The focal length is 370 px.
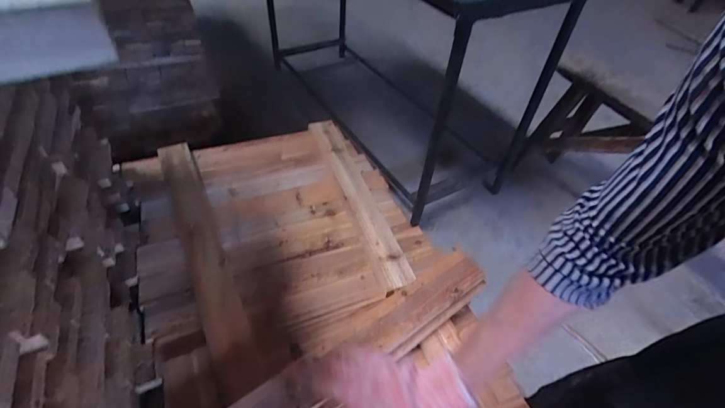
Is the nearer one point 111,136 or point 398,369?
point 398,369

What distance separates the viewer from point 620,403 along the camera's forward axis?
50.7cm

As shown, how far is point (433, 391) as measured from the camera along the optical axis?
396 millimetres

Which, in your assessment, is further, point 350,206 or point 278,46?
point 278,46

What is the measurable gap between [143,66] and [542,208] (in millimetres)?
1450

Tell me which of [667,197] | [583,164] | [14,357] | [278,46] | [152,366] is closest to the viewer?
[667,197]

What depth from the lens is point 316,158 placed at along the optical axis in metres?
0.874

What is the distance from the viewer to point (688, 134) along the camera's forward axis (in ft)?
0.787

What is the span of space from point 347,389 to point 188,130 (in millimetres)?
1196

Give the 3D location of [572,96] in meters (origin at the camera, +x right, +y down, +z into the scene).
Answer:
(0.730, -0.376, 1.276)

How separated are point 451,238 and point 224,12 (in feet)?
6.891

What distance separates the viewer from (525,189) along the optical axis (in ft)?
4.750

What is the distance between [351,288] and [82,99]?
1036 mm

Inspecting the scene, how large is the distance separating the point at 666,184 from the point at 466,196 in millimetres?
1120

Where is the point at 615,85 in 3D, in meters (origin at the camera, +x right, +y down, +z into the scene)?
(0.793, -0.372, 1.148)

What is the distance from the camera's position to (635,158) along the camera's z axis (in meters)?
0.291

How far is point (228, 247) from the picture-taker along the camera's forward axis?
681mm

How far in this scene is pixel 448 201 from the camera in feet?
4.415

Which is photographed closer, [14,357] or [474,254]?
[14,357]

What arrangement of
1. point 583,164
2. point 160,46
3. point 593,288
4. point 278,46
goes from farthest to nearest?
point 278,46 → point 583,164 → point 160,46 → point 593,288

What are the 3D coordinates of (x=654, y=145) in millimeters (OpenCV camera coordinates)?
(216, -44, 272)

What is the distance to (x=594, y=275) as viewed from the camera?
0.353 meters

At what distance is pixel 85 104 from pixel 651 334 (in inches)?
70.70
